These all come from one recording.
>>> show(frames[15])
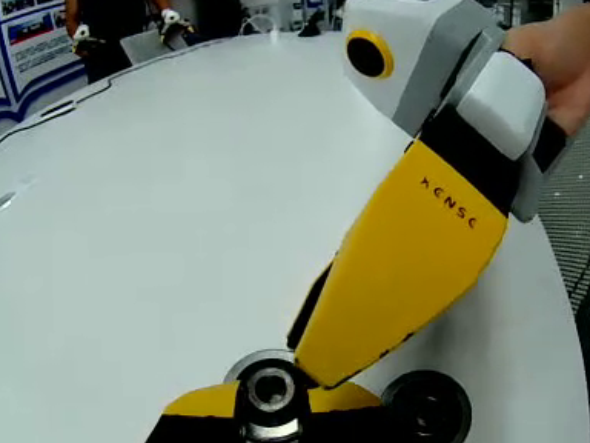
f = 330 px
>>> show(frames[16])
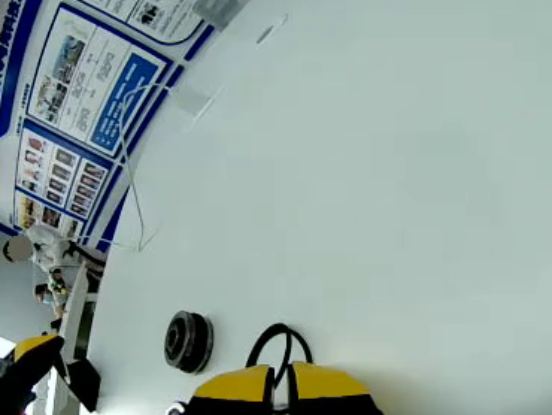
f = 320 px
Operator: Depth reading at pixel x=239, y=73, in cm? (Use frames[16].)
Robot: 45.4 cm
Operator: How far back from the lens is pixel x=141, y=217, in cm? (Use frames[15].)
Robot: 25.3 cm
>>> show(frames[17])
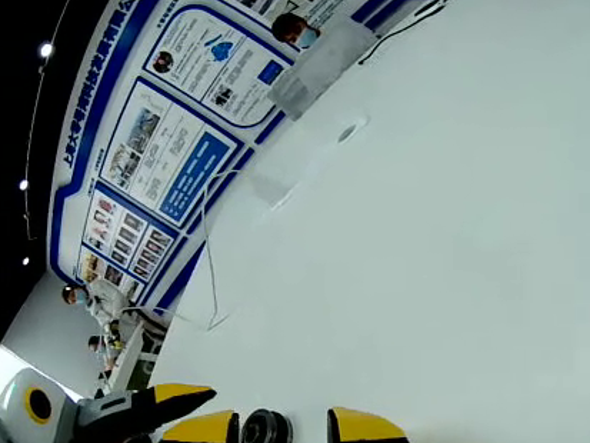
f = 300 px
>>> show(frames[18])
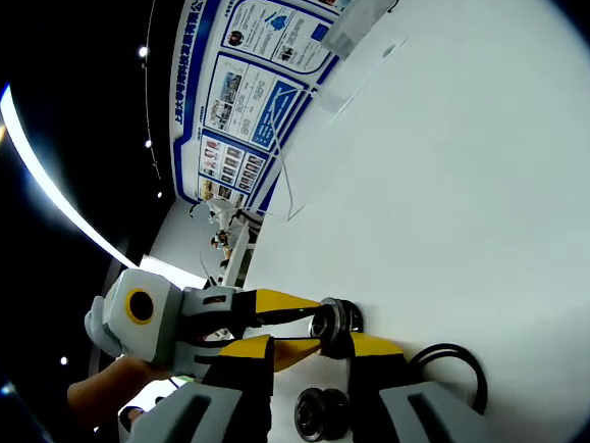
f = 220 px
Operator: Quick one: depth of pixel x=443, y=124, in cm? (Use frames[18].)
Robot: 11.7 cm
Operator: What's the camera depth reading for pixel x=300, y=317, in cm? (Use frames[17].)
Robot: 26.3 cm
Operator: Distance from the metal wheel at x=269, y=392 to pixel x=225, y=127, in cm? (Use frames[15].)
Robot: 34.8 cm
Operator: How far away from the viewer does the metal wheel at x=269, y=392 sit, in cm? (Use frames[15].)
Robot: 11.9 cm
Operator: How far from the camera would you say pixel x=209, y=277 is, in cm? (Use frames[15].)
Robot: 19.7 cm
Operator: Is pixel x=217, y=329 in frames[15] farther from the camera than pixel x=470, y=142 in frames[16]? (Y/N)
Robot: Y
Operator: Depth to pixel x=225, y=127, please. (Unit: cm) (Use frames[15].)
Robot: 39.9 cm
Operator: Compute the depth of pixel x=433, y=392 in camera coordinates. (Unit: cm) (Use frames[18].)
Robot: 4.7 cm
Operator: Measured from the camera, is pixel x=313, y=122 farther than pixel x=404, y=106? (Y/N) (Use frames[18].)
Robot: Y
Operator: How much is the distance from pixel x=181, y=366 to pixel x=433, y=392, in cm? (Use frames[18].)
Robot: 17.7 cm
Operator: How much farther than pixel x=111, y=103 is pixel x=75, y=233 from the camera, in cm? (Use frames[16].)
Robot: 110.0 cm
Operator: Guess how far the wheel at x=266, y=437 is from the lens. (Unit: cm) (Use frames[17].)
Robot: 16.1 cm
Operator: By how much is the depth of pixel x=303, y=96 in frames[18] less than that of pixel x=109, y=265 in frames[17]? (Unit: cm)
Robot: 117.3 cm
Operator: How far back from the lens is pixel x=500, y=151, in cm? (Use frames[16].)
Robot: 9.6 cm
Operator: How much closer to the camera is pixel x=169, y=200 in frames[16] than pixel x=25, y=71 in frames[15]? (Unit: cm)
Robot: 97.4 cm
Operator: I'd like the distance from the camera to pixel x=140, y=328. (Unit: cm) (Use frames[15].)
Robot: 16.6 cm
